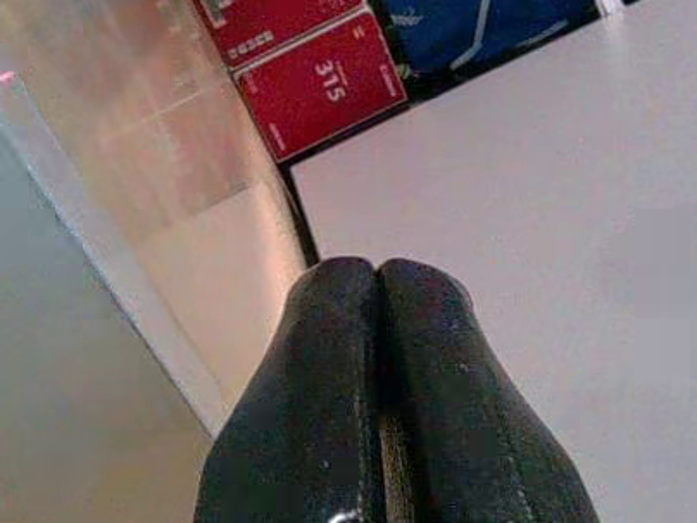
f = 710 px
Tell me: pixel (264, 119) or pixel (665, 226), which is nearer the camera? Pixel (665, 226) is closer.
Measure the straight-line distance from pixel (368, 339) to pixel (7, 403). Report lengths in inches. About 2.9 in apart.
Estimate how far from the lens pixel (368, 339) is. Report lengths in inches. Estimated at 3.0 in.
How far off is pixel (502, 449) from whoever took this picture? Report lengths in inches. Estimated at 2.5 in.
Estimate the distance between the camera and pixel (242, 18). Report lengths in inches. Pixel (242, 18) sits about 26.1 in away.
Camera distance of pixel (299, 40)? Report lengths in inches. 26.7 in, roughly.
